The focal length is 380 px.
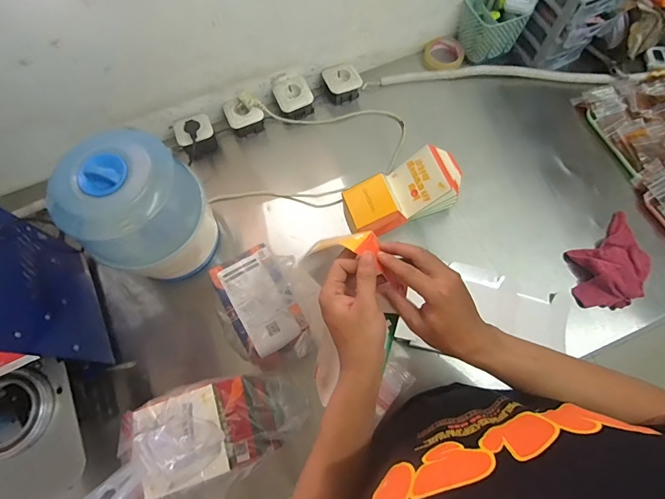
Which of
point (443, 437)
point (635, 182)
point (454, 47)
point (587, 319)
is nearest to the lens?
point (443, 437)

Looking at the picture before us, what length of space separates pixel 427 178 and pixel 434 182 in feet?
0.057

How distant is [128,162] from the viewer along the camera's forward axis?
0.582 meters

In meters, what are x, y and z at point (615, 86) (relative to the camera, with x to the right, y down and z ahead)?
(0.663, -0.380, 0.885)

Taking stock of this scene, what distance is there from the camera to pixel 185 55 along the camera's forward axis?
747 mm

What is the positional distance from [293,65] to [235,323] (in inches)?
23.50

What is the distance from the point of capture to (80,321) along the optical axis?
683 millimetres

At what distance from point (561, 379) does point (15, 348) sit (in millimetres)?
664

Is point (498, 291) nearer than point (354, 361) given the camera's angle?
No

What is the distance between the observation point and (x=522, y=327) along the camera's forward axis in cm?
72.3

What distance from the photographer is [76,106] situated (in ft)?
2.567

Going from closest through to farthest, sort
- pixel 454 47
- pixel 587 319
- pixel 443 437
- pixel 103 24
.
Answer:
1. pixel 443 437
2. pixel 103 24
3. pixel 587 319
4. pixel 454 47

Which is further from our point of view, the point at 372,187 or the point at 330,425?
the point at 372,187

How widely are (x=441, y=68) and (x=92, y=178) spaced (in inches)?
33.01

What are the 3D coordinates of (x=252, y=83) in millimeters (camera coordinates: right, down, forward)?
(-184, -384, 877)

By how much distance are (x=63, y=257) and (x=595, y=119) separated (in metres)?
1.172

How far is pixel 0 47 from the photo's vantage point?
24.19 inches

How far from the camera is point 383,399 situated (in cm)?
66.3

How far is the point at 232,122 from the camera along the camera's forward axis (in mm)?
867

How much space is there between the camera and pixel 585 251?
0.764 meters

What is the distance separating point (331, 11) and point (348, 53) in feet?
0.403

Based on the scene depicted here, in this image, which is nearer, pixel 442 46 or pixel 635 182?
pixel 635 182

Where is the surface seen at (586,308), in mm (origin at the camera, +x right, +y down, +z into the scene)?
(492, 113, 731)
